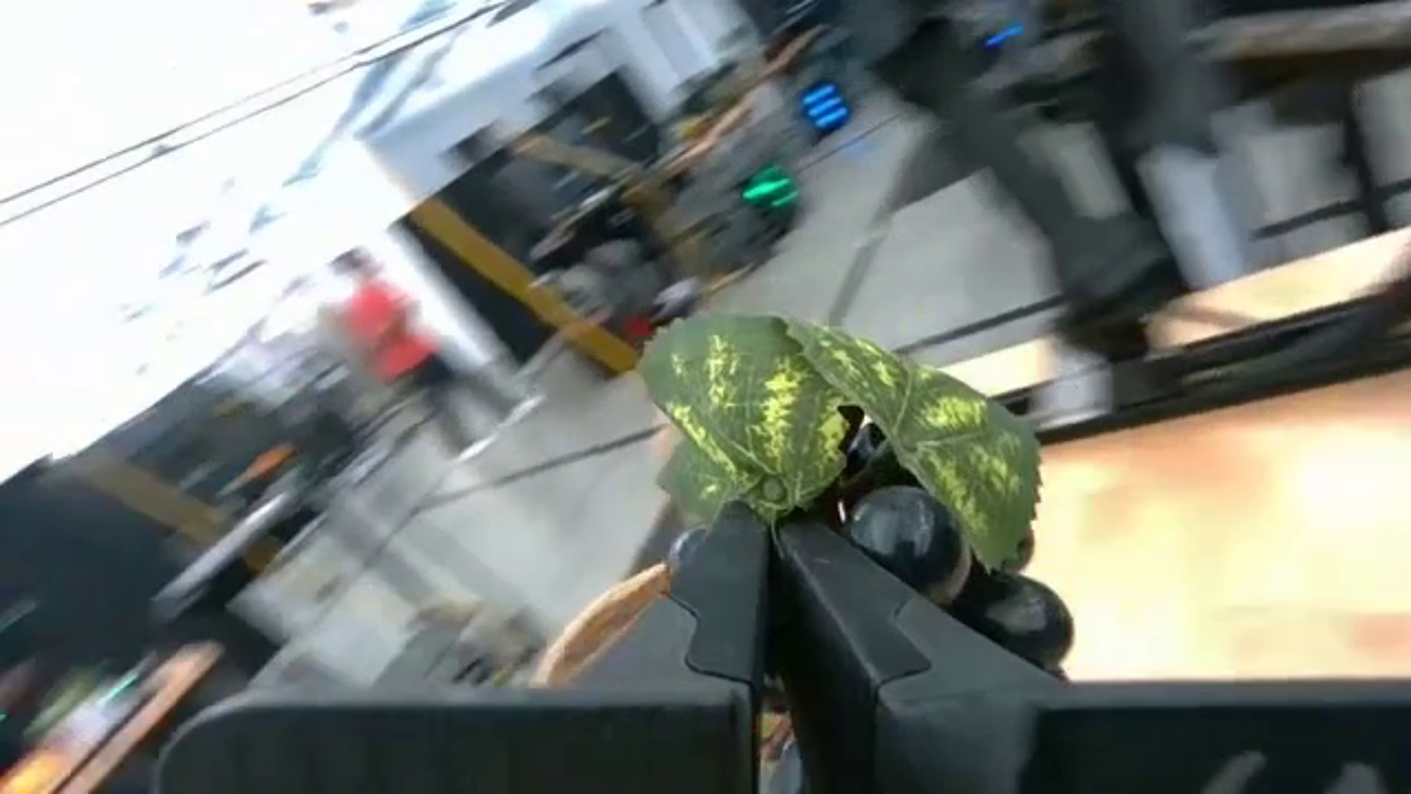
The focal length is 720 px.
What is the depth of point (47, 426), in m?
2.740
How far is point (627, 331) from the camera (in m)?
4.776
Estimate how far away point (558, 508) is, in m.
3.760
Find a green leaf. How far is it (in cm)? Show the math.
Pixel: (737, 389)
Endpoints: (698, 449), (805, 357)
Span in pixels = √((805 − 698)² + (449 − 357)²) = 141 px
Physical span ≈ 2.1 cm
Depth = focal length × physical span ÷ span in pixels = 720 × 2.1 ÷ 141 = 10.7 cm
